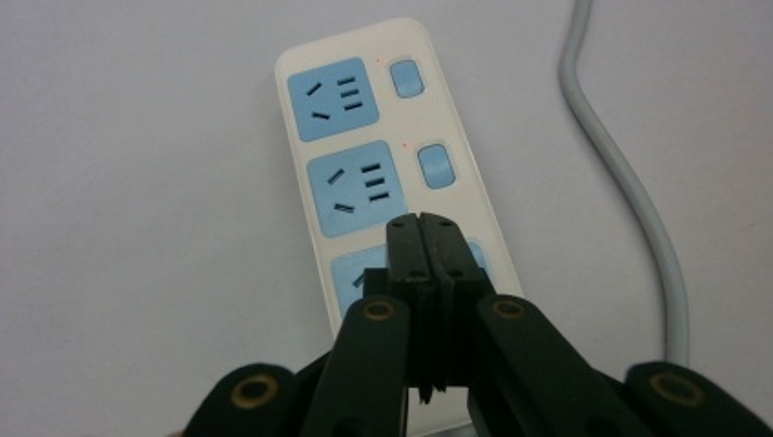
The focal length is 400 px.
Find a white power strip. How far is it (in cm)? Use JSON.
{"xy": [381, 155], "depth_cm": 16.1}
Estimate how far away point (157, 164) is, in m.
0.200
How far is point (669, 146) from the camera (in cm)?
18.6
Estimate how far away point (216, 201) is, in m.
0.193
